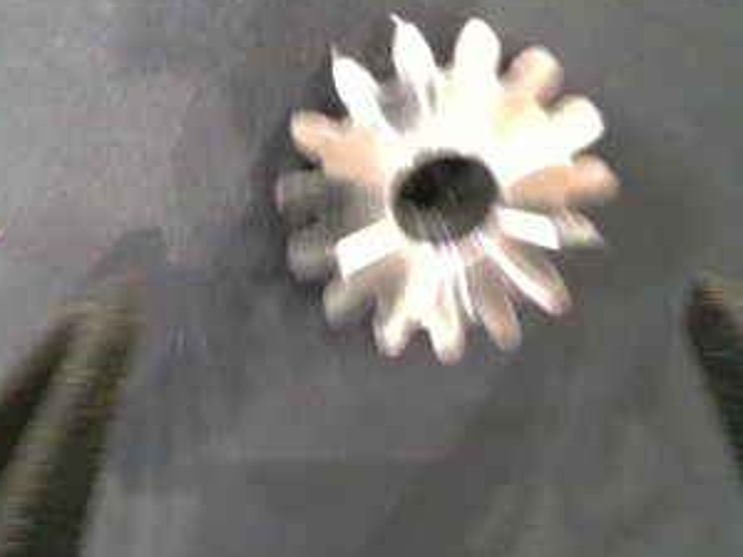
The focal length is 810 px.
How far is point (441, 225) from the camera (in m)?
0.12
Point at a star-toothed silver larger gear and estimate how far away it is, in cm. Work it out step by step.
Position in the image: (448, 185)
Edges: (291, 122), (564, 248)
Size in the image = √((564 - 291)² + (248 - 122)²) = 301 px
Actual size ≈ 4.4 cm
Distance from the camera = focal length × actual size / size in the image = 810 × 4.4 / 301 = 11.8 cm
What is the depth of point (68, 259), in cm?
15.3
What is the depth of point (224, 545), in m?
0.18
